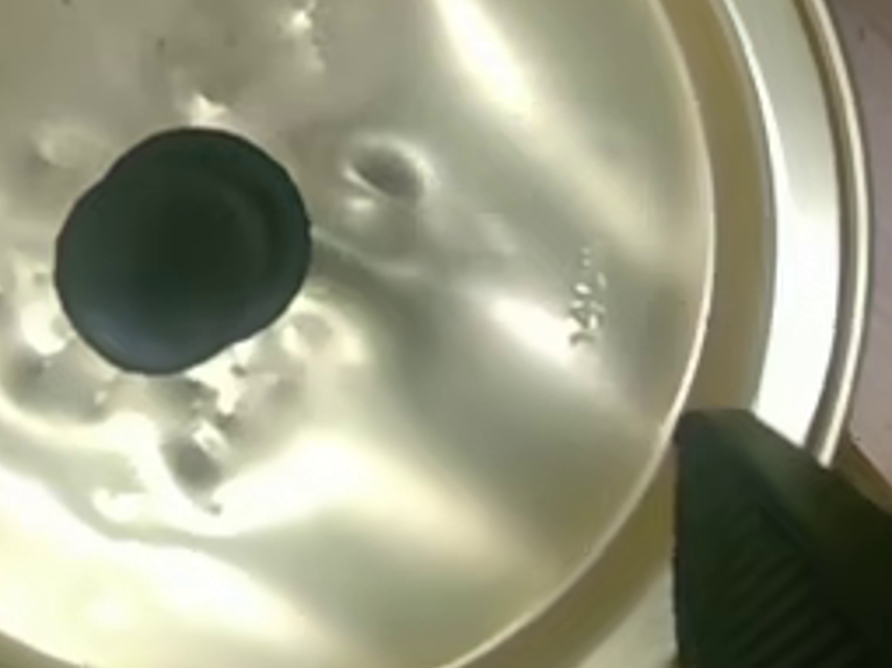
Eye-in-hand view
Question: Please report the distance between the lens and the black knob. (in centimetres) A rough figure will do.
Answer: Close to 15 centimeters.

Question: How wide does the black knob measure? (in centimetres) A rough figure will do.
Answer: Around 3 centimeters across.

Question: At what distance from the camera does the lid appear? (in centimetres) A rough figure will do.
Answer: 18 centimeters from the camera.

